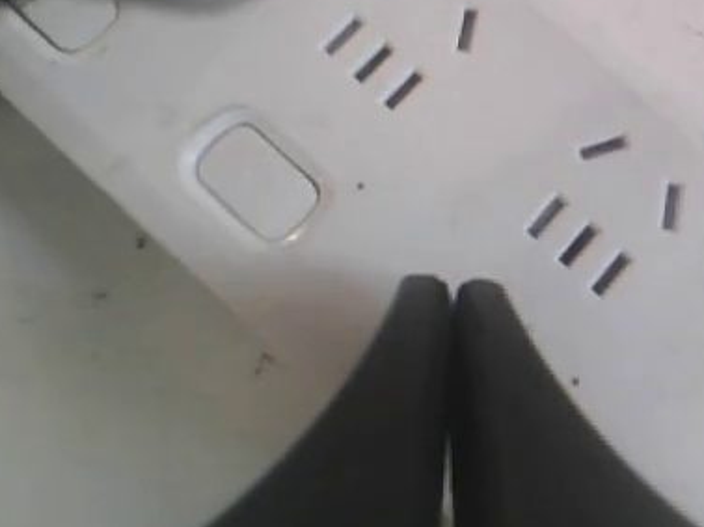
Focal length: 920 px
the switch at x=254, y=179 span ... 1.9 cm
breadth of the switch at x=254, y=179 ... 1.1 cm
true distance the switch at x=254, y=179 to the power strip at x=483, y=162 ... 3.5 cm
